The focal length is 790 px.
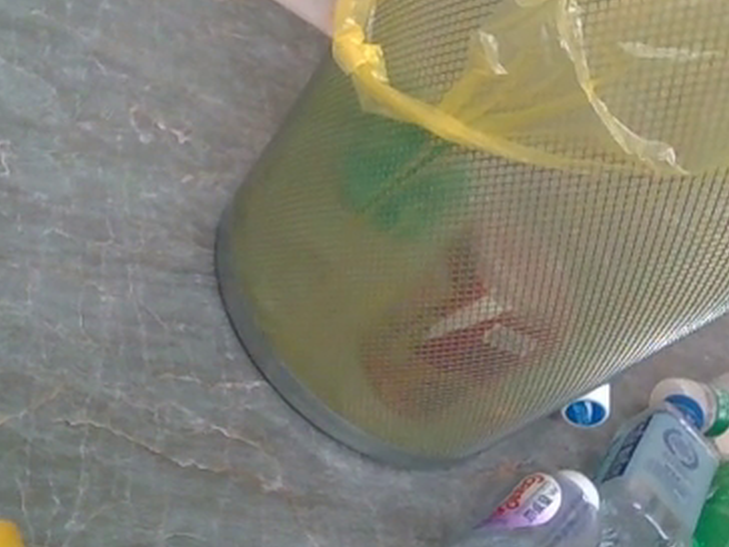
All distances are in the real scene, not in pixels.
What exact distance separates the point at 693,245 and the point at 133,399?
0.789 feet

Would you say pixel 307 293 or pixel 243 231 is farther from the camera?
pixel 243 231

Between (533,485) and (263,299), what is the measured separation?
166 mm

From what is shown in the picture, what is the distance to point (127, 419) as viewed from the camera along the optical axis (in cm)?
34.3

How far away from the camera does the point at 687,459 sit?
473mm

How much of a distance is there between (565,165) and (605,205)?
0.87 inches

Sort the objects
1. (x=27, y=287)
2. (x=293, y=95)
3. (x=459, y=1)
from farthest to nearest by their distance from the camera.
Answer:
(x=293, y=95) > (x=27, y=287) > (x=459, y=1)

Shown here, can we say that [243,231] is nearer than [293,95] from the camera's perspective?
Yes

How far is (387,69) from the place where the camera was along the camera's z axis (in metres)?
0.29

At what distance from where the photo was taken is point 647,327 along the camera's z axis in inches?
12.74

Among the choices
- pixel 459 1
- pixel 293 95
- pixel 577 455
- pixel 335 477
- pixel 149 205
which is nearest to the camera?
pixel 459 1

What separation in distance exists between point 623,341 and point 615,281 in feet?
0.16

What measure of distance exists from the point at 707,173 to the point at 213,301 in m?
0.25

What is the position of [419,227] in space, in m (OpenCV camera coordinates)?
(0.022, -0.018, 0.312)

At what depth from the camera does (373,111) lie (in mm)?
298

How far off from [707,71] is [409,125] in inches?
4.33

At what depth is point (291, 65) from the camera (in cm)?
59.1

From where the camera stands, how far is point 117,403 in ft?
1.13

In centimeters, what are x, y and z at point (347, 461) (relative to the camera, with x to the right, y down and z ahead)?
(-0.8, 9.5, 39.8)

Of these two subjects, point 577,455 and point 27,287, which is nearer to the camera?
point 27,287

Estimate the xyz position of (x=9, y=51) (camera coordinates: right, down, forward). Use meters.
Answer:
(-0.192, -0.120, 0.432)

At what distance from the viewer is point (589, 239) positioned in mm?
283

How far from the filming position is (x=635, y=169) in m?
0.26
